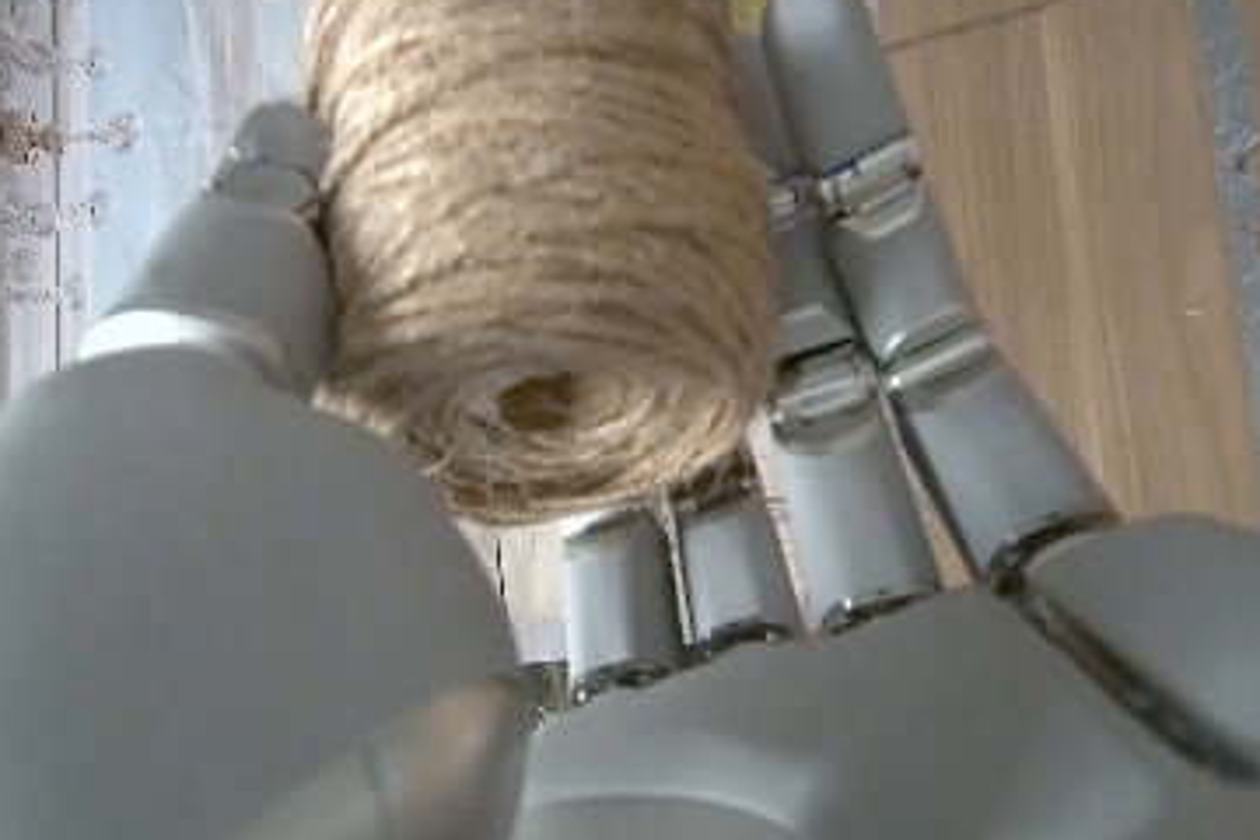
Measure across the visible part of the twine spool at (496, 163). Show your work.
Real size ~ 5.0 cm
Opposite edges: (332, 173), (748, 150)
Apparent size = sqrt((748 - 332)**2 + (173 - 150)**2) = 417 px
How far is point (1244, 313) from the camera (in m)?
0.308
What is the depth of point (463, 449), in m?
0.099
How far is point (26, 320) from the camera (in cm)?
52.6
